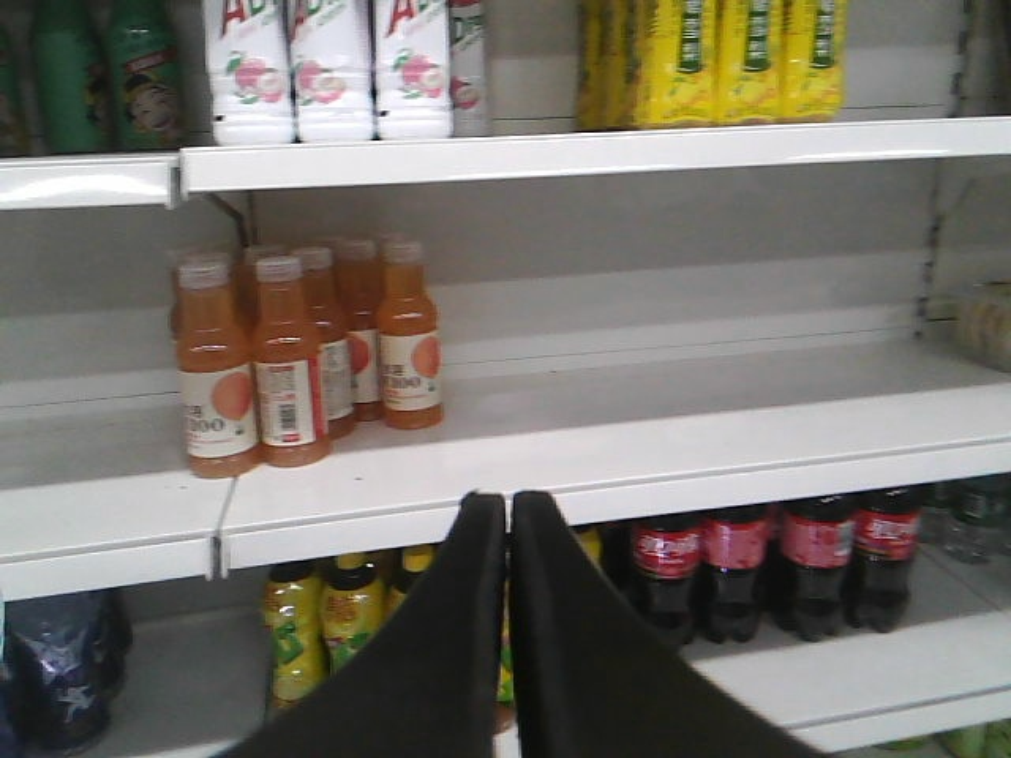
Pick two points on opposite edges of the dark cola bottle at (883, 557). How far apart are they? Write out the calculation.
Real size: about 6.9 cm
Edges: (853, 553), (912, 561)
Size in the image = sqrt((912 - 853)^2 + (561 - 553)^2) = 60 px
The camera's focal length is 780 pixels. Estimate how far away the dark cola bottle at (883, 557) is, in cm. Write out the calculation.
Depth = focal length * real size / size in the image = 780 * 6.9 / 60 = 89.7 cm
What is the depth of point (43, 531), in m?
0.644
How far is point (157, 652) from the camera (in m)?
0.947
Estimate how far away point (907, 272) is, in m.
1.072
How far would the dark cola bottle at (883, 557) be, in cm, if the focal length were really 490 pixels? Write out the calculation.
Depth = focal length * real size / size in the image = 490 * 6.9 / 60 = 56.4 cm
